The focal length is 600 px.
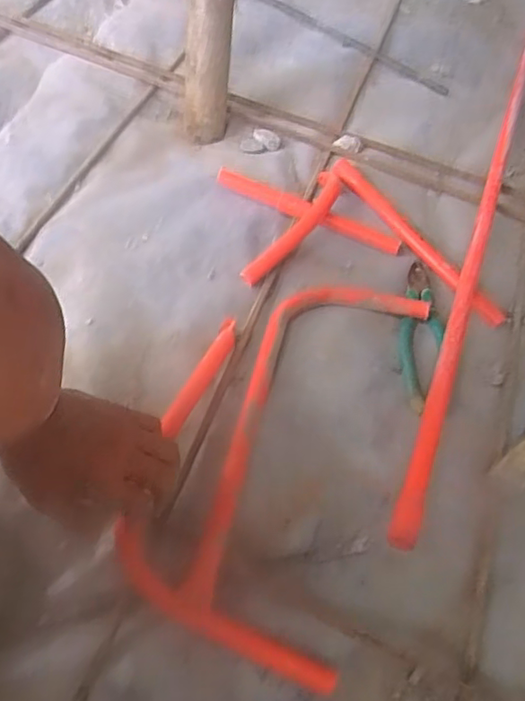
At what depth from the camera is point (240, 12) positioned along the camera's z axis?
42.63 inches

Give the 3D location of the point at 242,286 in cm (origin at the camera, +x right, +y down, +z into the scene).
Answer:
(-2.4, -7.7, 71.4)

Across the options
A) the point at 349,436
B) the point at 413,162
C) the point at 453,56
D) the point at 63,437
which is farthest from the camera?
the point at 453,56

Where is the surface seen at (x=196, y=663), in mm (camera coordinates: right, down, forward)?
(-54, 256, 494)

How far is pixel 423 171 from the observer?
34.30 inches

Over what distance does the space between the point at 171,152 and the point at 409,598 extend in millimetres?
669

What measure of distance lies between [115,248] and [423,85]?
624 mm

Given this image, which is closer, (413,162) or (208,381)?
(208,381)

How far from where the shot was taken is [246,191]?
0.784 m

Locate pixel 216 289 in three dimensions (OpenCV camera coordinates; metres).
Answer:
(-0.055, -0.074, 0.713)

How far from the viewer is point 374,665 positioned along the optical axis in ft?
1.646

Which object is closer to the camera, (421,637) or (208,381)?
(421,637)

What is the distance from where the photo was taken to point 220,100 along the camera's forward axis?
2.709ft

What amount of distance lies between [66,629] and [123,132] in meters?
0.677

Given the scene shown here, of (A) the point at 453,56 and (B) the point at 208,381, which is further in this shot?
(A) the point at 453,56

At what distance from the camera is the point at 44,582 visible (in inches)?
21.43

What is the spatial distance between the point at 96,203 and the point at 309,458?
455 mm

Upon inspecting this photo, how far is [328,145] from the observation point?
87.4 centimetres

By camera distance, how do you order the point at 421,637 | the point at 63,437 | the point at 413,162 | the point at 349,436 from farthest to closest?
the point at 413,162
the point at 349,436
the point at 421,637
the point at 63,437

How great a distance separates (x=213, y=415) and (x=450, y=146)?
0.600 metres

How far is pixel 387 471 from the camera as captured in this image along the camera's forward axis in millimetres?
597

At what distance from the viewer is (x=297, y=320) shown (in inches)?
27.28

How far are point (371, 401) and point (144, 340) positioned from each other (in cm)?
26.2
